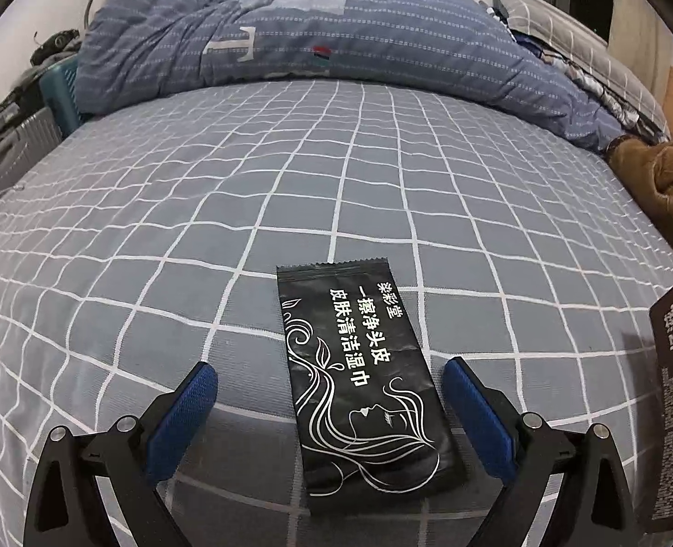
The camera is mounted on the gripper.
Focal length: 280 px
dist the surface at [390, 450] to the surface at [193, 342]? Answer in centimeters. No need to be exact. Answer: 10 cm
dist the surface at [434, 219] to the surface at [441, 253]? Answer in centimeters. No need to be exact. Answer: 4 cm
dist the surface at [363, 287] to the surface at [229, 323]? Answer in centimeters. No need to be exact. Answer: 7 cm
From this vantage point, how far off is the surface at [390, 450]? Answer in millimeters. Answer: 88 mm
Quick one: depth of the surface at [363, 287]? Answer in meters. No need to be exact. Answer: 0.14 m
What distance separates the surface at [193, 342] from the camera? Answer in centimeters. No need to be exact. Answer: 12 cm
